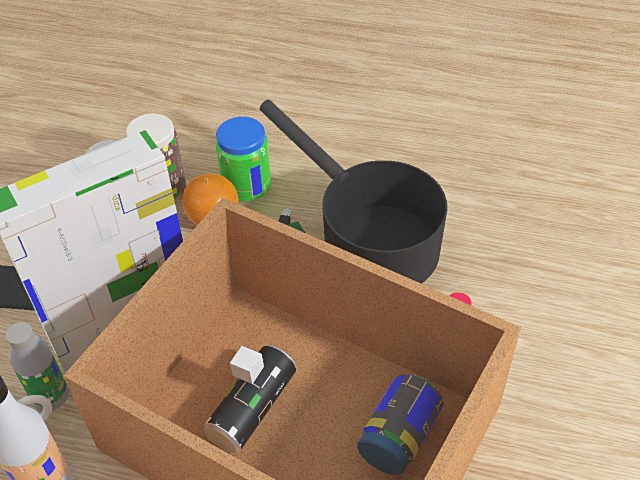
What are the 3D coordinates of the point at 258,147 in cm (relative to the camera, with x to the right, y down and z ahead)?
(-8.8, -13.3, 125.5)

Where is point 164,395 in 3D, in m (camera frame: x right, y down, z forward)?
(-0.197, 0.197, 1.109)

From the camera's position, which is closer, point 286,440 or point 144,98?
point 286,440

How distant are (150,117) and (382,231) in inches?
14.83

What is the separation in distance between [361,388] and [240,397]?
0.529 ft

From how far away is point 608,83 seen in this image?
1486 mm

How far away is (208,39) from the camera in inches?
62.59

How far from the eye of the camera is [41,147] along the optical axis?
141.5 cm

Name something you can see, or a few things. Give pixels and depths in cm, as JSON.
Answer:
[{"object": "box", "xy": [90, 237], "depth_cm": 100.4}, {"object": "cube", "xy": [247, 364], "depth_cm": 104.2}]

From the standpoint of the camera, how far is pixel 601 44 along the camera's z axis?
5.101 feet

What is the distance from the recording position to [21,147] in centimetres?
141.6

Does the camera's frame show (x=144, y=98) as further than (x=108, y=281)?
Yes

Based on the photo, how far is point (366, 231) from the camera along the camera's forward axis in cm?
127.8

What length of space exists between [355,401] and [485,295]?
0.808 feet

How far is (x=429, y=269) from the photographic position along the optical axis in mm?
1209

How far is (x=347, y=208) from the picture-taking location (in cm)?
128.8

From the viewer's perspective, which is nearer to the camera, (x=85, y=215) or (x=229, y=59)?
(x=85, y=215)

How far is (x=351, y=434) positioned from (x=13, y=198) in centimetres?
48.1
